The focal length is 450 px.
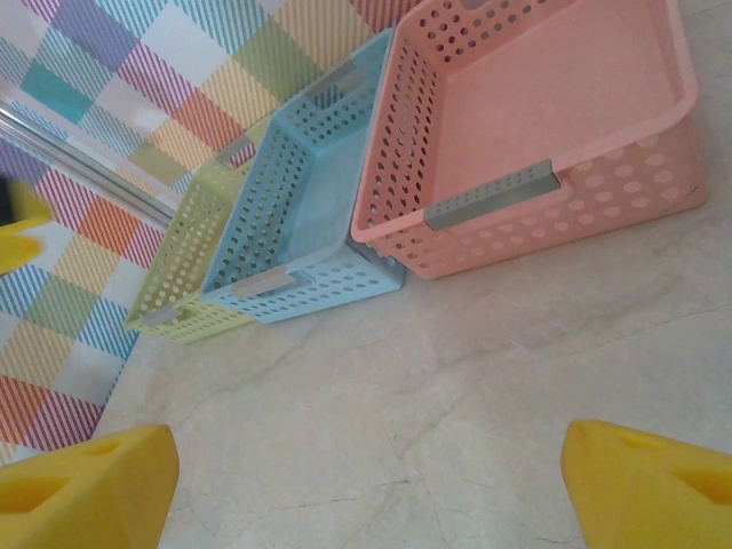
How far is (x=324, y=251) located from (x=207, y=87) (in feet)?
1.396

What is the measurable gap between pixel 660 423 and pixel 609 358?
0.041 m

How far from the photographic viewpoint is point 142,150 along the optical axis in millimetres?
776

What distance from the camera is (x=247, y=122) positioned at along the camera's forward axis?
673 millimetres

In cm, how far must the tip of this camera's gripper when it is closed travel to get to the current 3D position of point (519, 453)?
19.4

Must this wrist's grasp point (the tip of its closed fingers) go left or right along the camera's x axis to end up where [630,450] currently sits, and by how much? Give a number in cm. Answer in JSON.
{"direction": "right", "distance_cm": 4.4}

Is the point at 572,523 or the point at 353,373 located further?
the point at 353,373

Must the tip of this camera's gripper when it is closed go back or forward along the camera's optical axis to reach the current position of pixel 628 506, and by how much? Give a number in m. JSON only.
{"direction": "back", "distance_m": 0.021}

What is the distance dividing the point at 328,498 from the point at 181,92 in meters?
0.585

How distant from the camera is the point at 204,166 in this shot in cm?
71.6

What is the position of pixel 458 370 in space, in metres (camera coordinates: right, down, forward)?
(0.067, 0.064, 0.308)

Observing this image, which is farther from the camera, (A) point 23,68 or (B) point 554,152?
(A) point 23,68

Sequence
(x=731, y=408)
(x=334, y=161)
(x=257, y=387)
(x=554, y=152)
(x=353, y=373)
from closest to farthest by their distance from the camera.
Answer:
(x=731, y=408) → (x=554, y=152) → (x=353, y=373) → (x=257, y=387) → (x=334, y=161)

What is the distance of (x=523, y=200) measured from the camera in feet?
0.810

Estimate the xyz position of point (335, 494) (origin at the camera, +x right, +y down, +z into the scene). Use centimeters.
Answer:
(-1.8, 15.9, 32.5)

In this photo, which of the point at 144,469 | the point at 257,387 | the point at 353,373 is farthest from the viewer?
the point at 257,387

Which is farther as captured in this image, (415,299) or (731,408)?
(415,299)

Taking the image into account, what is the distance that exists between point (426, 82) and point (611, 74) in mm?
183

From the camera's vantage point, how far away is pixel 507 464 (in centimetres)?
25.4

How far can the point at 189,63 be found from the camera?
0.600 m

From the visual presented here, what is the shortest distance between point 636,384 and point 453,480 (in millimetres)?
117

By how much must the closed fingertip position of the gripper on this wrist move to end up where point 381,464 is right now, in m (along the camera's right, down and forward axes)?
(0.013, 0.096, 0.219)

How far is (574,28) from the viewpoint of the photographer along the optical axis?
1.293 feet

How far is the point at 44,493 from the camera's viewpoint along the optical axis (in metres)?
0.073

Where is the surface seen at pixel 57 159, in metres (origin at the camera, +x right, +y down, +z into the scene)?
(-0.542, -0.209, 0.796)

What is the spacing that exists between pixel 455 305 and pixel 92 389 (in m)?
0.713

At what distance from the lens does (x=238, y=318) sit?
0.524 metres
